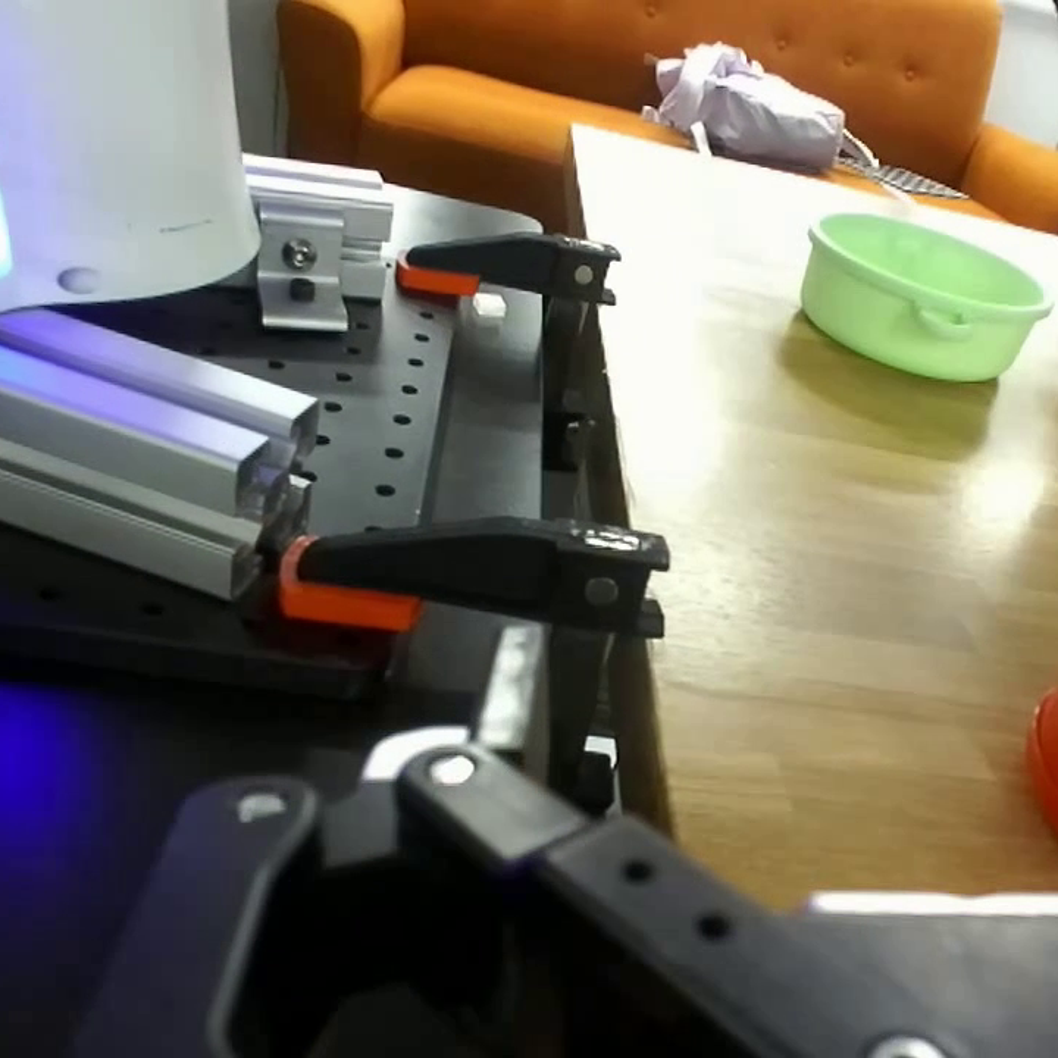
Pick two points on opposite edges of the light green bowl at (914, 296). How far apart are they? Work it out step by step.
True size: about 13.5 cm
Edge pixels: (808, 260), (1025, 339)
Size in the image = sqrt((1025 - 808)^2 + (339 - 260)^2) = 231 px
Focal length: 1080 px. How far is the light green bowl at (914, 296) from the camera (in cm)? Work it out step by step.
Distance = focal length * true size / size in the image = 1080 * 13.5 / 231 = 63.1 cm
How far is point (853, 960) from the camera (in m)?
0.08
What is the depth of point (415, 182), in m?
2.31
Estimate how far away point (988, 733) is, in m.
0.36
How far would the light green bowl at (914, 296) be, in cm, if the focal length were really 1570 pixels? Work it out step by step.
Distance = focal length * true size / size in the image = 1570 * 13.5 / 231 = 91.8 cm
